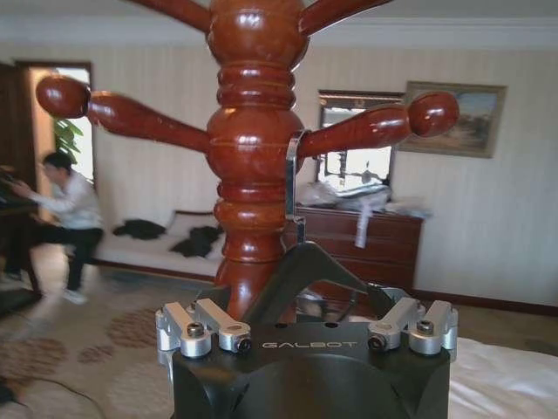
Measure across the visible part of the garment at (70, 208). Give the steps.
Actual size ≈ 42.1 cm
Endpoints: (57, 185), (82, 229)
Size in pixels = √((82 - 57)² + (229 - 185)²) = 51 px
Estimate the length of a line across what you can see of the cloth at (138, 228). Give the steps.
Actual size ≈ 44.3 cm
Endpoints: (120, 226), (163, 233)
Size in pixels = √((163 - 120)² + (233 - 226)²) = 44 px
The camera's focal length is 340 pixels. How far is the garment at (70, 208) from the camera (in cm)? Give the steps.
Distance from the camera = focal length × actual size / size in pixels = 340 × 42.1 / 51 = 280.7 cm
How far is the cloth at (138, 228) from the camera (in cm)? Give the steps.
Distance from the camera = focal length × actual size / size in pixels = 340 × 44.3 / 44 = 342.3 cm
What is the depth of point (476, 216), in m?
3.15
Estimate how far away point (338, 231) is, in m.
2.89
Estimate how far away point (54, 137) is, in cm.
422.3
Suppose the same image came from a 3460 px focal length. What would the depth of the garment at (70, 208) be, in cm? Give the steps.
Distance from the camera = focal length × actual size / size in pixels = 3460 × 42.1 / 51 = 2856.2 cm
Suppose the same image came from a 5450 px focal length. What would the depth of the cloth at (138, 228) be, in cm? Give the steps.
Distance from the camera = focal length × actual size / size in pixels = 5450 × 44.3 / 44 = 5487.2 cm
